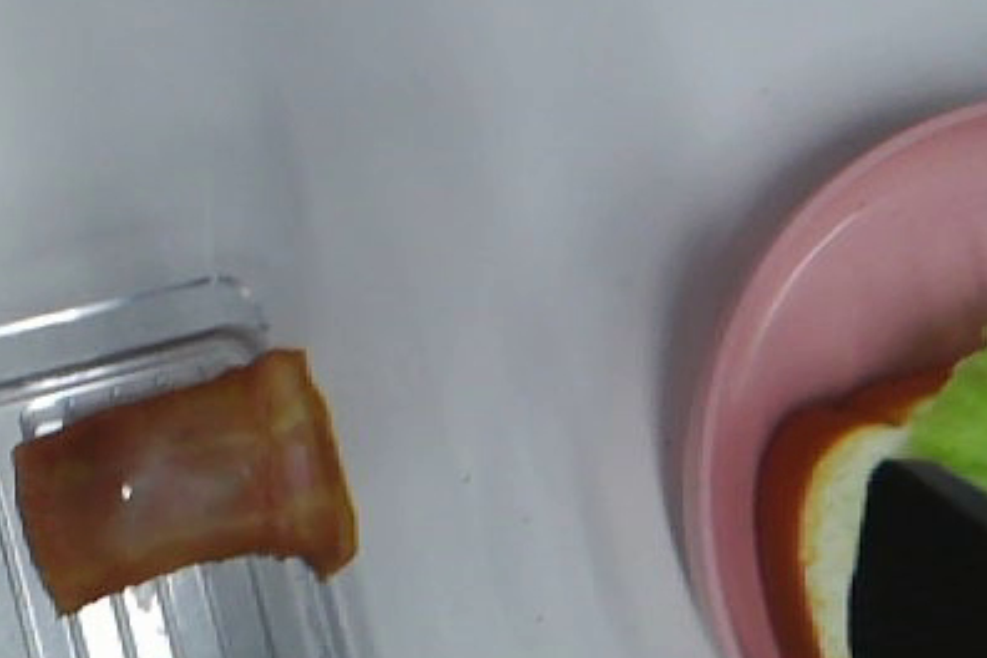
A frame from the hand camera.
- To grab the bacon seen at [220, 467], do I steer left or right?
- It's left for the bacon seen at [220, 467].
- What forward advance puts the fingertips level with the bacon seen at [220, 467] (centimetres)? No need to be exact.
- Close to 16 centimetres.
